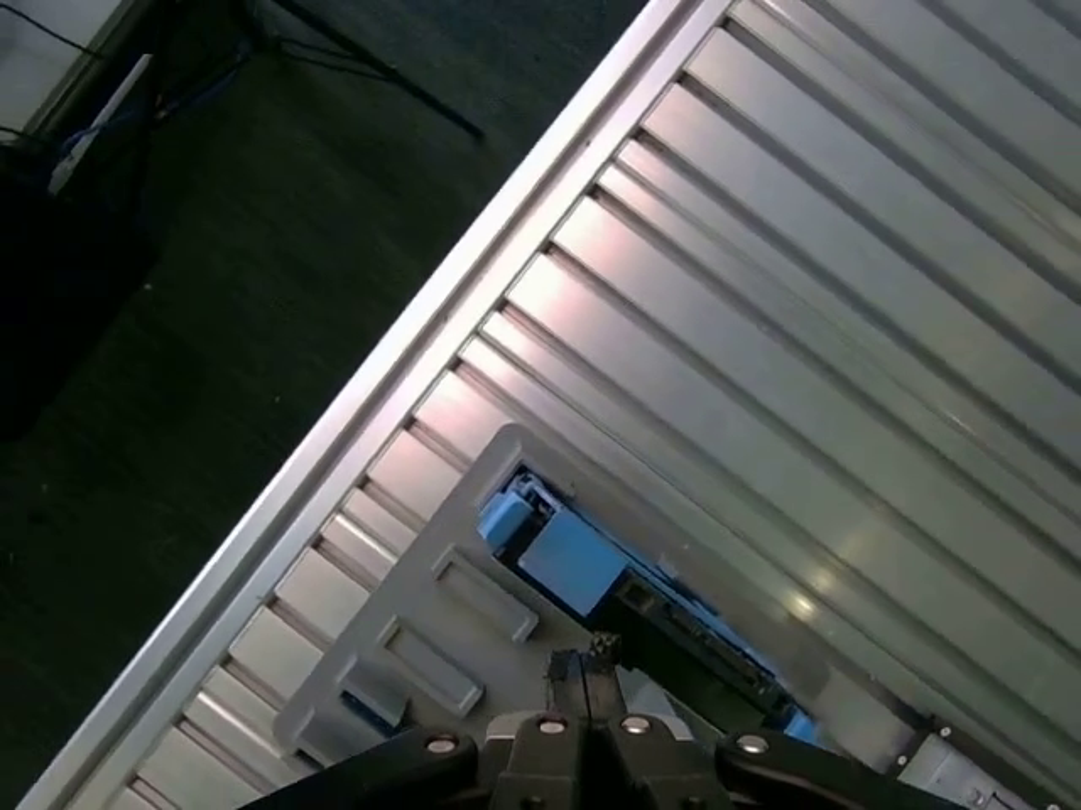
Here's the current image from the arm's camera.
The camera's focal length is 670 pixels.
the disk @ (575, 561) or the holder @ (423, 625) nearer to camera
The disk is closer to the camera.
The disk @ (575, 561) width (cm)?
Roughly 2.6 cm.
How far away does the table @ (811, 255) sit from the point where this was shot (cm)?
Estimated at 35.9 cm.
